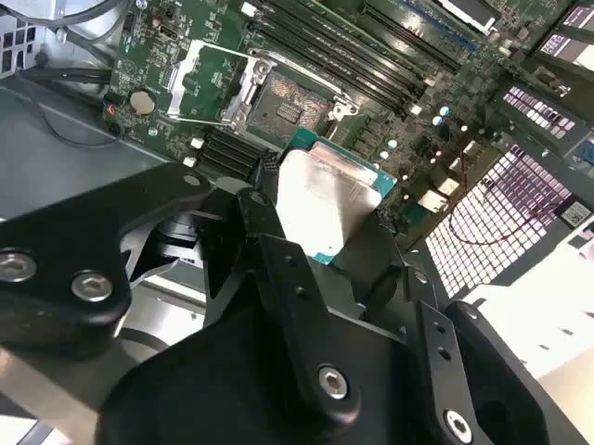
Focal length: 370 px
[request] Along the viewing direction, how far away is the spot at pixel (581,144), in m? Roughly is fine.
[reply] 0.21
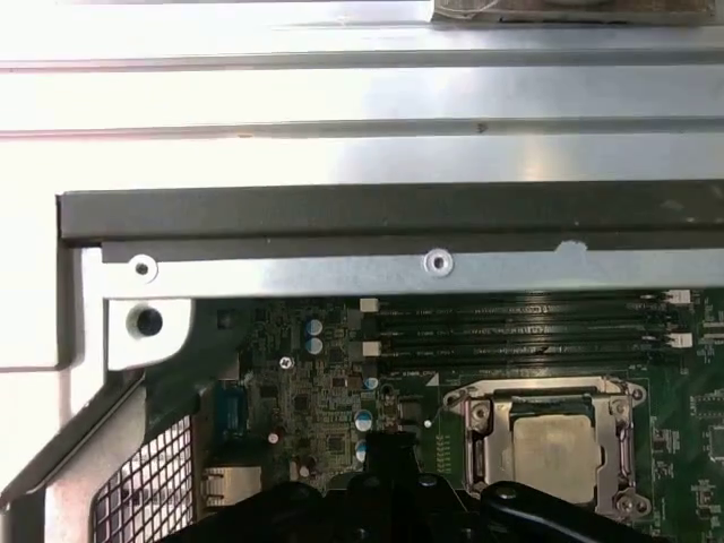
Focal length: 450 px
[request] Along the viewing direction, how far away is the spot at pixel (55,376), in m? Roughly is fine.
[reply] 0.08
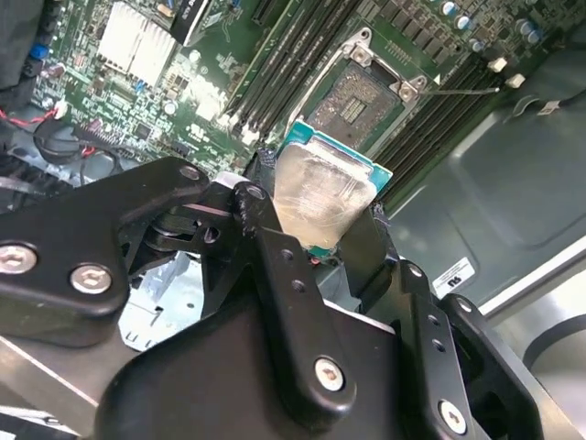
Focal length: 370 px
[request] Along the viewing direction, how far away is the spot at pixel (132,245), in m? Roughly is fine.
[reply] 0.09
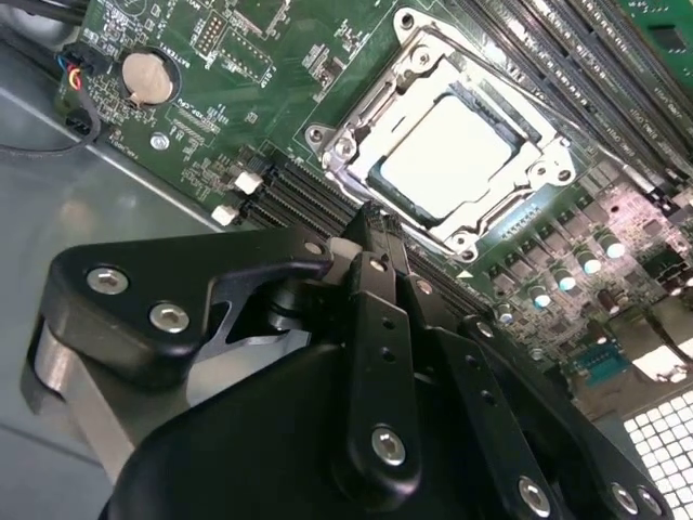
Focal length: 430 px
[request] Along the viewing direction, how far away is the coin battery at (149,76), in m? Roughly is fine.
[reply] 0.17
